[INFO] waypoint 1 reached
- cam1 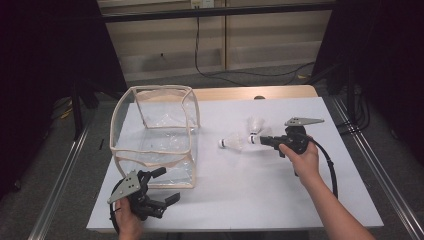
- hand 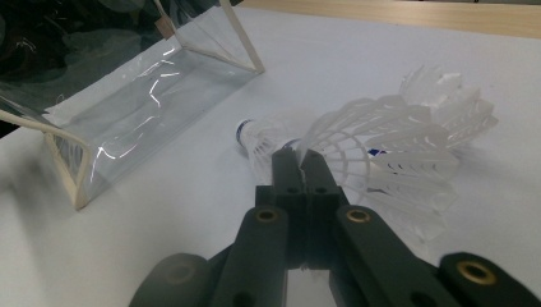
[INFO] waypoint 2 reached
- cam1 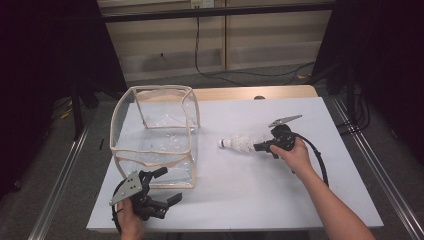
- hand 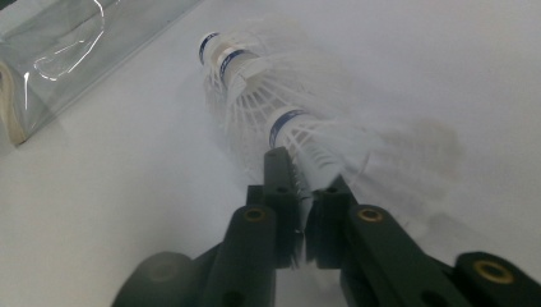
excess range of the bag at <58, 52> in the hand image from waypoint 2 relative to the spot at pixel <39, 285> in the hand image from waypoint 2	11.9cm
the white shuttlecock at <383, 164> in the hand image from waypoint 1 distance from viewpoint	13.8cm
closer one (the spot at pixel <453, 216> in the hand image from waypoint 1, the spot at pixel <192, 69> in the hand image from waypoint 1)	The spot at pixel <453, 216> in the hand image from waypoint 1
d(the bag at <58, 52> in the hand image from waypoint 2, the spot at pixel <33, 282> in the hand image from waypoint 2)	22.3cm
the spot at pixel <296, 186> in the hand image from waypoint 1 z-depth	8.5cm
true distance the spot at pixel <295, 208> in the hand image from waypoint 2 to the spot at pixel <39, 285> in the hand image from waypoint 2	16.6cm
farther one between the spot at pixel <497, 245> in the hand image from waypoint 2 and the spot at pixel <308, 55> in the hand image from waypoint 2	The spot at pixel <308, 55> in the hand image from waypoint 2
